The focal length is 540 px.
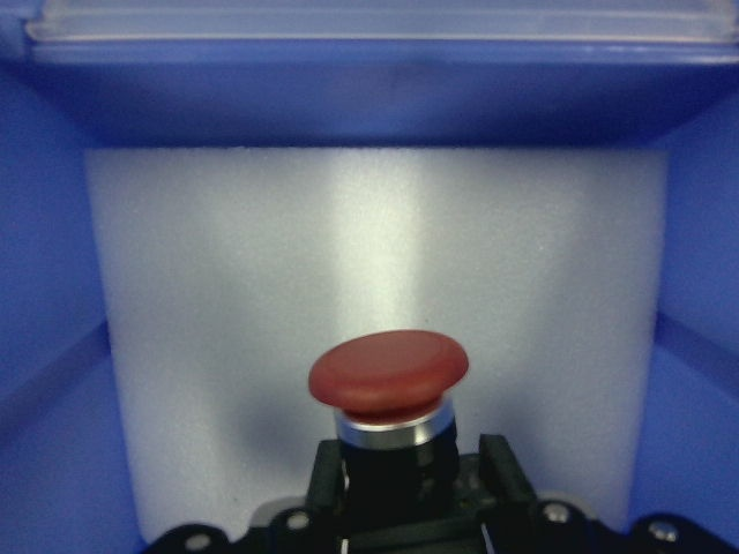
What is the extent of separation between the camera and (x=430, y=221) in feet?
0.537

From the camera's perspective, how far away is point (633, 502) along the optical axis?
18.8cm

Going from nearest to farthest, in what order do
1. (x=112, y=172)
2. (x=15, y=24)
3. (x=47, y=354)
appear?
(x=15, y=24) < (x=47, y=354) < (x=112, y=172)

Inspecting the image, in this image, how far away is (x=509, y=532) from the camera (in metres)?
0.118

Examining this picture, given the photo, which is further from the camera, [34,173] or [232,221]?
[232,221]

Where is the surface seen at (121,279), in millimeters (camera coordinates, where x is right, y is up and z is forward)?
(-76, -1, 163)

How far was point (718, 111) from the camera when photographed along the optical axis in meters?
0.140

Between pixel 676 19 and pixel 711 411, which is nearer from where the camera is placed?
pixel 676 19

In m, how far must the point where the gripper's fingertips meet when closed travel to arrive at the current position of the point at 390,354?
0.041

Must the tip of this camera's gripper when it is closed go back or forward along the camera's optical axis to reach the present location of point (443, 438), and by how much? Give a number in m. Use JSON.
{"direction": "back", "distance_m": 0.027}

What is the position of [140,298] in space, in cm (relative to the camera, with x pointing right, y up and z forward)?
(-7.1, -0.7, 16.5)

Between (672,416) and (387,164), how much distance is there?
0.383ft

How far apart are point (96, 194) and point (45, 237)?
0.026m

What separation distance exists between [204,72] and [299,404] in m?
0.105

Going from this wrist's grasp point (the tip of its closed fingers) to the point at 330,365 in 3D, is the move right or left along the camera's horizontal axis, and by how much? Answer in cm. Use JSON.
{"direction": "left", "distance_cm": 2.2}

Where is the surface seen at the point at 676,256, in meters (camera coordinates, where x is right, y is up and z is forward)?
(0.091, 0.006, 0.161)

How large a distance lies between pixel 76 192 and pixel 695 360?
0.181 m

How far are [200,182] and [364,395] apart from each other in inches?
3.14

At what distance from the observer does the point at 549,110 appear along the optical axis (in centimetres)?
14.2

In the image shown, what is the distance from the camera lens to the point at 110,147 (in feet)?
0.507

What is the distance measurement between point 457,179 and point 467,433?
0.085m

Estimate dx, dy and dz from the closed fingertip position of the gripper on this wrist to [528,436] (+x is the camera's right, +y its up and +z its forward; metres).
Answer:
(0.041, 0.003, 0.023)

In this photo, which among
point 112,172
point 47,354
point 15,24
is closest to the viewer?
point 15,24

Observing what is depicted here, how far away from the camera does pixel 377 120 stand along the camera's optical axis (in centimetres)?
14.6

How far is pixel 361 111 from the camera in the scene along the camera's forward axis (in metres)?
0.141

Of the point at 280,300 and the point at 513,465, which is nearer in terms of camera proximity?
the point at 513,465

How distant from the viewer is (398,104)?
13.8 cm
